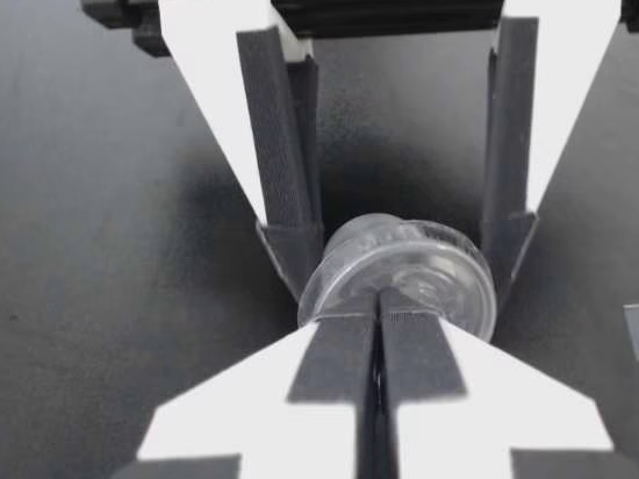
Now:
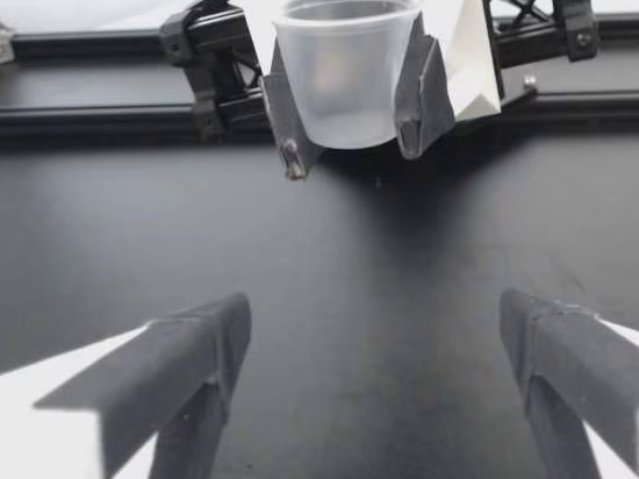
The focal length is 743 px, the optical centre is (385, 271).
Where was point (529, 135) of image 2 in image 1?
out of view
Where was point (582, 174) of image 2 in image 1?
out of view
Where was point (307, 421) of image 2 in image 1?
[116, 234]
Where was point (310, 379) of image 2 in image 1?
[129, 161]
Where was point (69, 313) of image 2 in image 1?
out of view
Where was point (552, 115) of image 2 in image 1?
out of view
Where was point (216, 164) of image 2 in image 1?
out of view
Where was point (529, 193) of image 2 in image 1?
out of view
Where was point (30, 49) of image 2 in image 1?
out of view
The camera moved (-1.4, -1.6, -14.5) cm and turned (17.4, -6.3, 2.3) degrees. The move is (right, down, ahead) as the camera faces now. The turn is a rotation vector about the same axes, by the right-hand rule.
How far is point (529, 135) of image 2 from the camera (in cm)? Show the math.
Match in image 1: out of view, so can't triangulate
Estimated depth ≈ 55.1 cm
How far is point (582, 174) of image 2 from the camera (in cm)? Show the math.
Match in image 1: out of view, so can't triangulate
Estimated depth ≈ 50.3 cm
